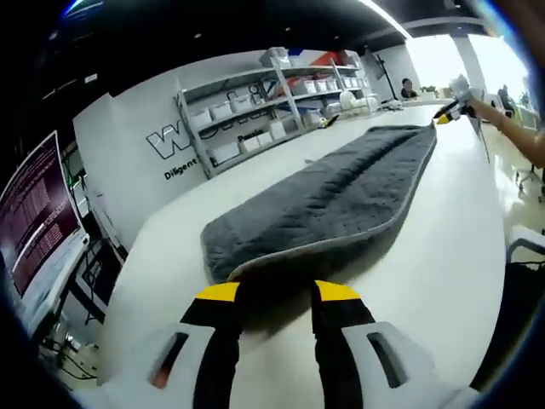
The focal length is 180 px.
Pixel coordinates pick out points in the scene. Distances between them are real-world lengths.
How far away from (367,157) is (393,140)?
0.162 meters

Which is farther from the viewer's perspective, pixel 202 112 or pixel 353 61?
pixel 353 61

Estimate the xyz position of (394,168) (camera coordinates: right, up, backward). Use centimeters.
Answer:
(21.3, 6.5, -27.1)

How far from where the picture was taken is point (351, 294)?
83 millimetres

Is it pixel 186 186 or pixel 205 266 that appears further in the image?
pixel 186 186

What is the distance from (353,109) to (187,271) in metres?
1.450

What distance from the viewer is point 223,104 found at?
6.979 feet

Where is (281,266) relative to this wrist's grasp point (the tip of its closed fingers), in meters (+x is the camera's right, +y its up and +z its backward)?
(0.007, -0.004, -0.027)

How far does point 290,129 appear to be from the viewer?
114.98 inches

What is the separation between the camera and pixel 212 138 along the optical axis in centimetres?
252.8

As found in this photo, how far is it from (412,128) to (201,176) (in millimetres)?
2615

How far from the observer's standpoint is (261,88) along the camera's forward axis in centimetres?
274.2

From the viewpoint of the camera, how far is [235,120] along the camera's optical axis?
266.2 cm

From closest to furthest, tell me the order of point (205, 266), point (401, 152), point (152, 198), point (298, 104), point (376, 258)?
1. point (376, 258)
2. point (205, 266)
3. point (401, 152)
4. point (152, 198)
5. point (298, 104)

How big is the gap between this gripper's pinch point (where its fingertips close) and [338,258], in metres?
0.071

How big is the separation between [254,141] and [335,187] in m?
2.442

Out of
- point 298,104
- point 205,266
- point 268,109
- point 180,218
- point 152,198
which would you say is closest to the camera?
point 205,266

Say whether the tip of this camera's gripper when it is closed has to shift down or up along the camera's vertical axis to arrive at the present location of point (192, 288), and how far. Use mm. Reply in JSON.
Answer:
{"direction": "down", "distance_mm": 59}

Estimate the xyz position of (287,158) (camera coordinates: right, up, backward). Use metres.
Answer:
(0.045, 0.187, -0.716)

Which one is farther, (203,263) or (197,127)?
(197,127)

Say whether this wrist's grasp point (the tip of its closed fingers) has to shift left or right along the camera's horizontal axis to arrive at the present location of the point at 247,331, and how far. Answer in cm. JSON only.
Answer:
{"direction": "left", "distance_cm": 2.2}

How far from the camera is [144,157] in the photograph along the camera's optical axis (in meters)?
2.003

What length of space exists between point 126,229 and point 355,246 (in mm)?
2837

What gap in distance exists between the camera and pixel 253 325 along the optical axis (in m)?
0.127

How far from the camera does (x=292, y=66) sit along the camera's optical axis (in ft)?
7.830

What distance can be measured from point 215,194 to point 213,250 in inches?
15.19

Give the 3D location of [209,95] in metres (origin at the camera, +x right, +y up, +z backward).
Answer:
(-1.066, 1.718, -2.353)
